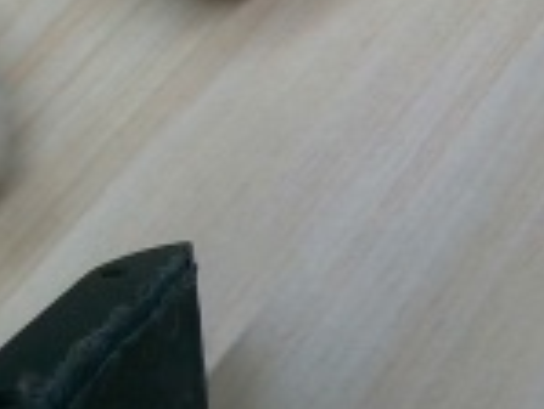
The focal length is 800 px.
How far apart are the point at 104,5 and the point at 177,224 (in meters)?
0.047

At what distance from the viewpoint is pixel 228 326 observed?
112 millimetres

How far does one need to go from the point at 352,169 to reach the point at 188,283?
0.041 metres

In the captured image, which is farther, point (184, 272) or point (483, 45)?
point (483, 45)

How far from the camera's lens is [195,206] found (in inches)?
4.83

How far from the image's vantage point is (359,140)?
0.124 m

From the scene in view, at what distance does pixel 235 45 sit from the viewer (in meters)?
0.137

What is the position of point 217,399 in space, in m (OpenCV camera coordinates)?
(-0.007, 0.026, 0.107)

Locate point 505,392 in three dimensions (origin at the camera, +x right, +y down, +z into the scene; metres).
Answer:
(0.030, 0.025, 0.100)

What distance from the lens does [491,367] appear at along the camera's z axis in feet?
0.334

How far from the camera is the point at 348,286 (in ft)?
0.366

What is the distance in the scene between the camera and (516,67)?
12.5 cm

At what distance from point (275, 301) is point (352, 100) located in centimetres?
3.6

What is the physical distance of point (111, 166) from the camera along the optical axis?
129 millimetres

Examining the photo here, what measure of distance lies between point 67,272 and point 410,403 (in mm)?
53

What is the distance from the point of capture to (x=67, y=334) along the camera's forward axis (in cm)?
7.3

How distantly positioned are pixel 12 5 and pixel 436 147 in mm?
78

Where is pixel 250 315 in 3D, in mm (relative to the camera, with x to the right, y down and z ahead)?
(-3, 15, 112)
